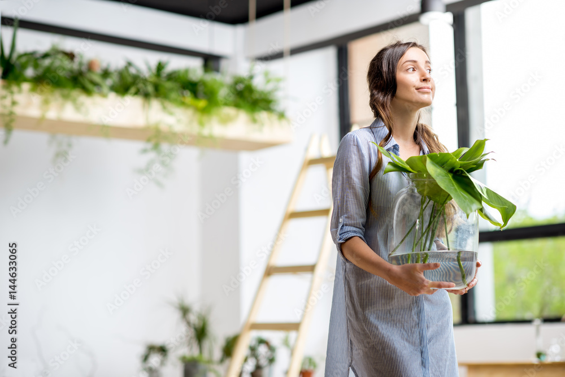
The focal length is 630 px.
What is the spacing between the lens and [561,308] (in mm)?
4090

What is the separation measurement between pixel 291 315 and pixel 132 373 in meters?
1.36

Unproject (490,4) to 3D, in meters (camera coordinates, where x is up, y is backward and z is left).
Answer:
(1.34, -4.55, -1.51)

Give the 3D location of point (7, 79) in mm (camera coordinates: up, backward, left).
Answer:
(533, -3074, 1352)

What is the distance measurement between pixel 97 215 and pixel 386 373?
3935mm

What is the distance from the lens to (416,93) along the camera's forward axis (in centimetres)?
142

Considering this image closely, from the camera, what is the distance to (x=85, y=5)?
4.80 meters

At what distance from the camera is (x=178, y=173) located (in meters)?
5.39

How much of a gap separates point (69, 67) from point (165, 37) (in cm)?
197

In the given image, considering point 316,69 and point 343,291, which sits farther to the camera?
point 316,69

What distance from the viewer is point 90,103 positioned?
3312 millimetres

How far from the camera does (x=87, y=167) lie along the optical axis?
488 centimetres

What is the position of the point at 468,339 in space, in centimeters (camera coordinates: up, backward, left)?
(-104, -430, -128)

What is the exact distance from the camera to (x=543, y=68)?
4.23m

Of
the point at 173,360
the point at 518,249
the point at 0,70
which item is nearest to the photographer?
the point at 0,70

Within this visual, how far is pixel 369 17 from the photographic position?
4.54 m

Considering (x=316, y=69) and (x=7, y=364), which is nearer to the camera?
(x=7, y=364)

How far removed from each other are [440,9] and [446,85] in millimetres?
1096

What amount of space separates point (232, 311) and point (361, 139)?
3918 mm

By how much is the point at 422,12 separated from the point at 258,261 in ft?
8.22

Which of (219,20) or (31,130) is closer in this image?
(31,130)

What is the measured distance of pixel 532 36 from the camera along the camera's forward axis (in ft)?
14.1

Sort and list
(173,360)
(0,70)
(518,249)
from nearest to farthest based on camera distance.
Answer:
(0,70), (518,249), (173,360)
